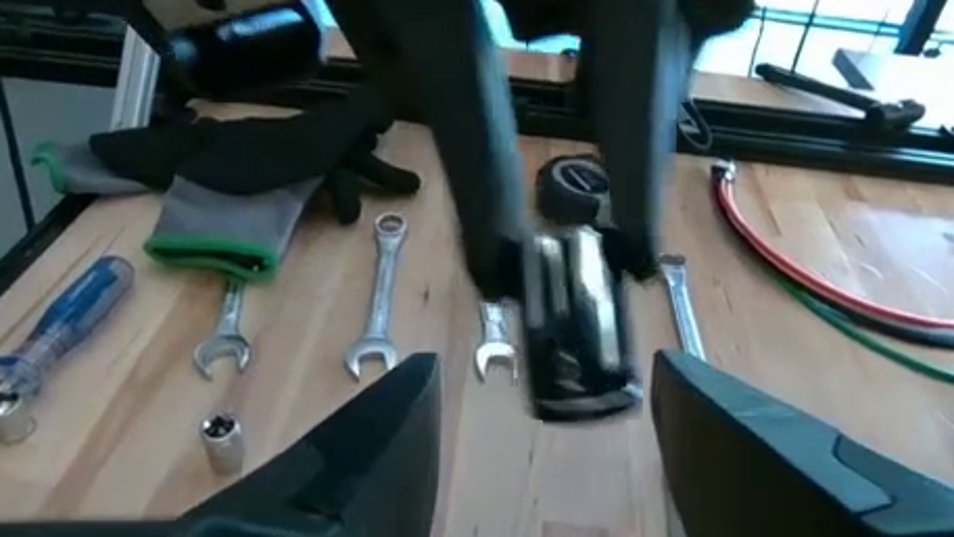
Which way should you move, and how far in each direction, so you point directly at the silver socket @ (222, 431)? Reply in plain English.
Needs 13.3 cm to the left and 12.4 cm down to point at the silver socket @ (222, 431).

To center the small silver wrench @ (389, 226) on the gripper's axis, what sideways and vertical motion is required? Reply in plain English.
The sideways and vertical offset from the gripper's axis to the small silver wrench @ (389, 226) is 8.0 cm to the left and 8.3 cm down.

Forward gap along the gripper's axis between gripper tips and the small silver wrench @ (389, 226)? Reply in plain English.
Something like 35.3 cm.

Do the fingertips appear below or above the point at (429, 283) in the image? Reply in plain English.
In the image, the fingertips are below the point at (429, 283).

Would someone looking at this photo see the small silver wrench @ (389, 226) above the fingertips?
Yes.

